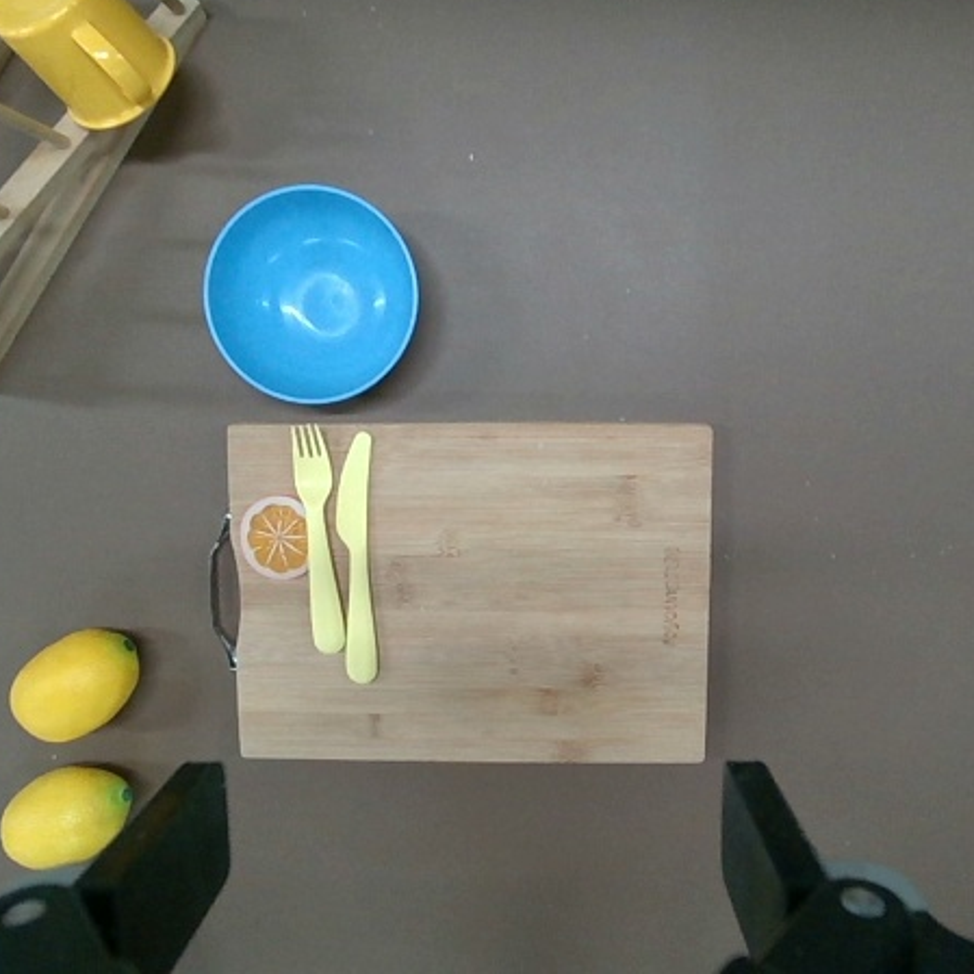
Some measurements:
Question: Between the orange seen at <274, 523> and the blue bowl seen at <309, 270>, which one has the shorter length in reality?
Answer: the orange

Question: Looking at this image, is the wooden cutting board seen at <539, 556> placed to the right or the left of the blue bowl seen at <309, 270>?
Answer: right

Question: what's the camera-frame offset from the wooden cutting board seen at <539, 556> to the orange seen at <274, 523> (left/right, up/down, forward/back)? A rough figure will do.
Answer: 180 mm to the left, 22 mm up and 0 mm back

Question: Relative to the wooden cutting board seen at <539, 556>, tell me if the yellow mug is right or left in the image.
Answer: left

Question: To get the yellow mug to the wooden cutting board seen at <539, 556>, which way does it have to go in the frame: down or up?
Answer: down

Question: Toward the yellow mug, does the blue bowl seen at <309, 270> need to move up or down in the image?
Answer: up

